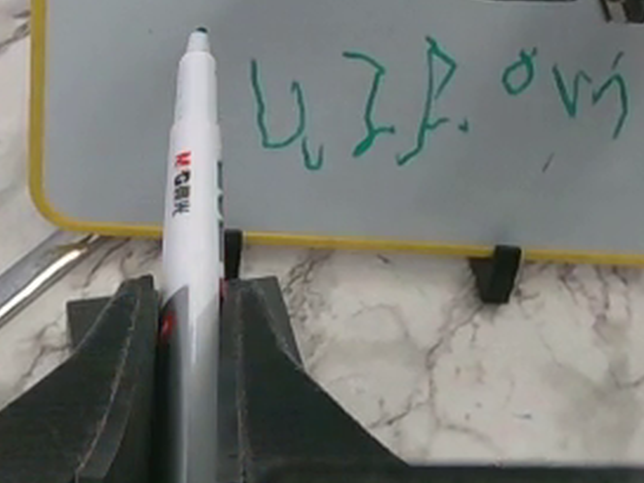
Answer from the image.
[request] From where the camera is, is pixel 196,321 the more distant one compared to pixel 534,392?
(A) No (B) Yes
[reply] (A)
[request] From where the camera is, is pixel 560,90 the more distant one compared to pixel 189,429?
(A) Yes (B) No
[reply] (A)
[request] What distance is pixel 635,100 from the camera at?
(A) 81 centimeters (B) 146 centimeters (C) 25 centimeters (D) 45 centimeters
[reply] (D)
